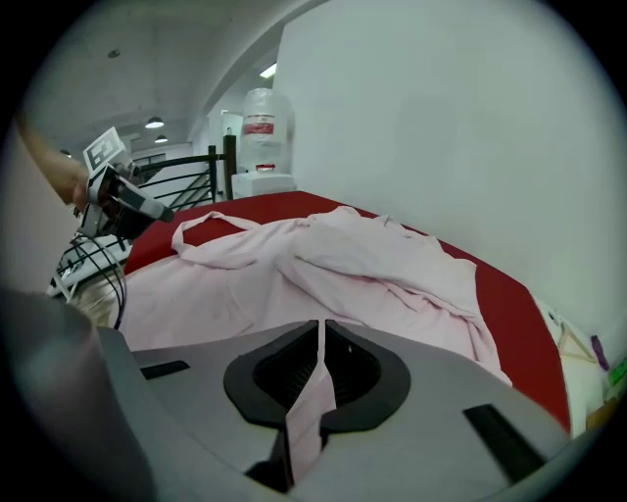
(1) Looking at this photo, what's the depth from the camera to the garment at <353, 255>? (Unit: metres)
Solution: 0.273 m, roughly.
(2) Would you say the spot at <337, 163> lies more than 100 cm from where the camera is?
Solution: Nope
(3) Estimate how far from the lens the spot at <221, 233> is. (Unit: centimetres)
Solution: The depth is 32.2 cm.
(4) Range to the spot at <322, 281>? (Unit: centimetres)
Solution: Roughly 21.3 cm from the viewpoint.
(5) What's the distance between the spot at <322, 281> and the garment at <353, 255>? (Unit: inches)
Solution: roughly 3.6 in
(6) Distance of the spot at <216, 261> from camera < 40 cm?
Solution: Yep
